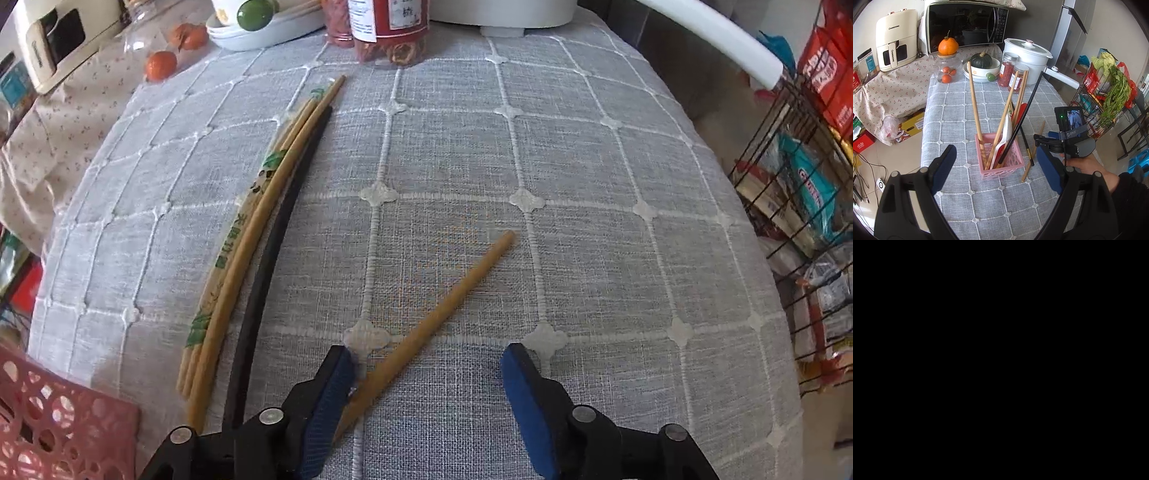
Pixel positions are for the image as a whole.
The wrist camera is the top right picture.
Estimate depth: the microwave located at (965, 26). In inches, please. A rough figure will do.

16

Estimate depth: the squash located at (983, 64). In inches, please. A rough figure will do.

17

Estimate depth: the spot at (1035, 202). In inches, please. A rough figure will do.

8

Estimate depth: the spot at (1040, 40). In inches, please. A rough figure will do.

22

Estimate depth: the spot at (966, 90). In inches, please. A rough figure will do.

17

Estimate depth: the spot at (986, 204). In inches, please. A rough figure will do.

8

